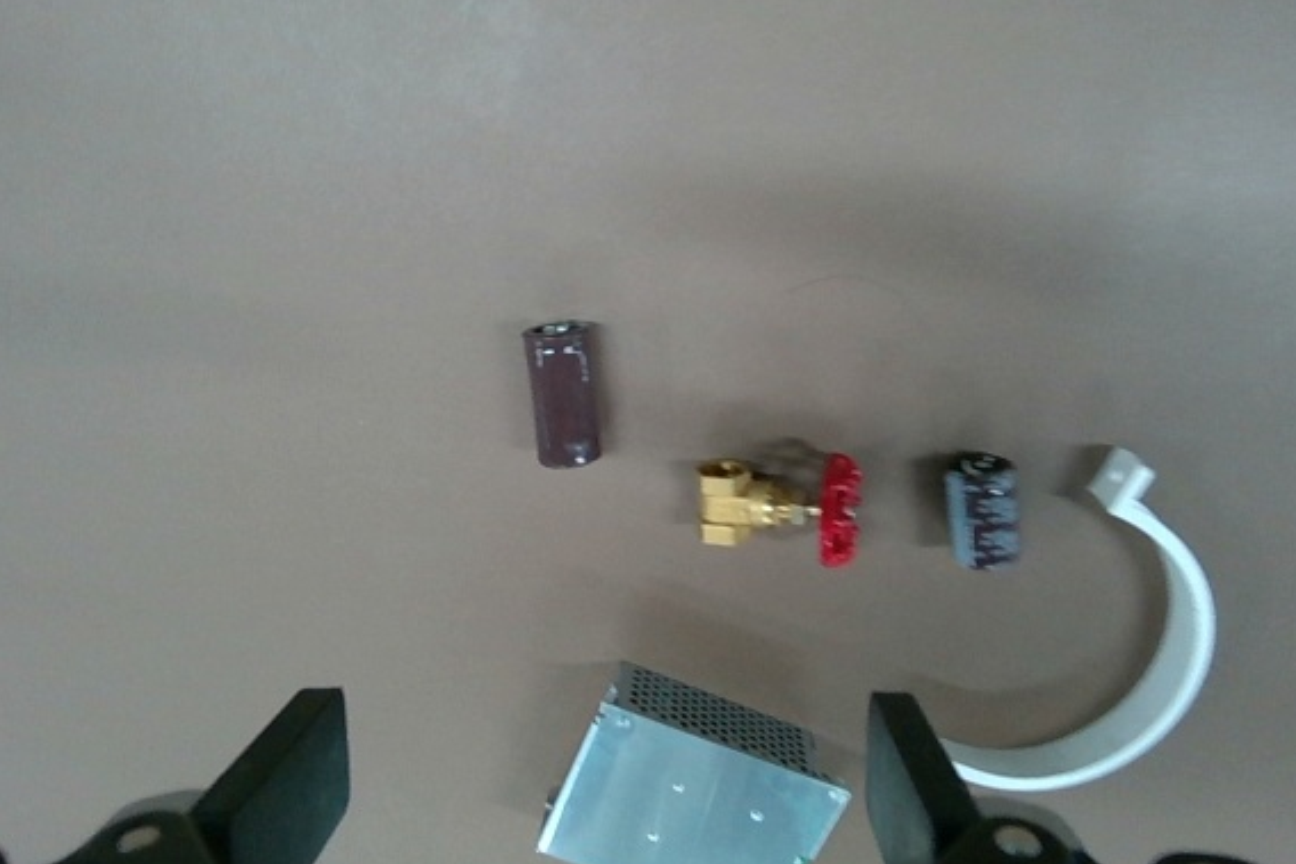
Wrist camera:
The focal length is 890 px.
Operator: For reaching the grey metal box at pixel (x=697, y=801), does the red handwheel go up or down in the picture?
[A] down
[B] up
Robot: [A]
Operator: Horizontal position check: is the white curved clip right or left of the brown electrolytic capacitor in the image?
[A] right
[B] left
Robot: [A]
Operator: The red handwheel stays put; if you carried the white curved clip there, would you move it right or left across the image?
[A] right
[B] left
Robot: [B]
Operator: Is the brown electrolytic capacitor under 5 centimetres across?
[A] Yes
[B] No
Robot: [A]
